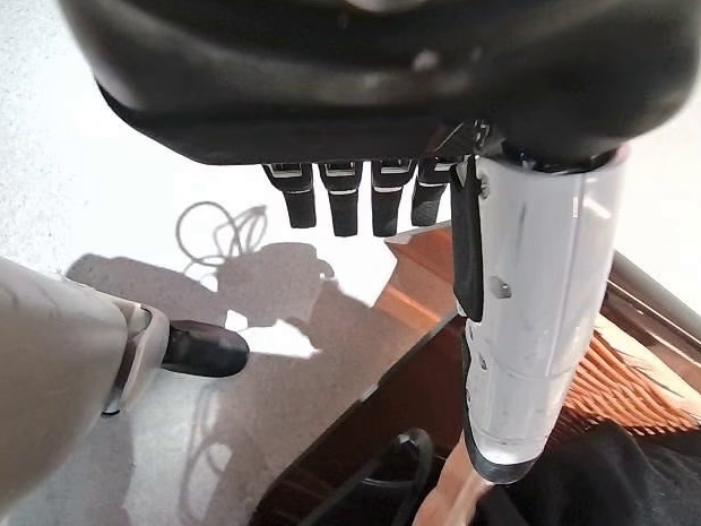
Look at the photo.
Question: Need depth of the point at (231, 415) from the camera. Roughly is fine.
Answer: roughly 0.48 metres

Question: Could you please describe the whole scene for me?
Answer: A robot hand with black fingertips and white segments reaches over a pale, sunlit surface marked by strong shadows. Below it is an orange-brown container with ribbed or slatted parts, holding dark items. Another pale robotic part with a black tip comes in from the left.

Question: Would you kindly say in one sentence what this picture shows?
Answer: It shows a close-up view of a black and white robot hand above an orange-brown container with dark items, beside a bright surface with shadows.

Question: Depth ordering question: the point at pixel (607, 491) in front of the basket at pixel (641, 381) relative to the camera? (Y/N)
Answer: Y

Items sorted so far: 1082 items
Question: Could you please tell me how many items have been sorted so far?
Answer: So far, 1082 items have been sorted.

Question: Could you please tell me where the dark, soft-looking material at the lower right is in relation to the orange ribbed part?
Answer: The dark material is just below the orange ribbed part in the picture.

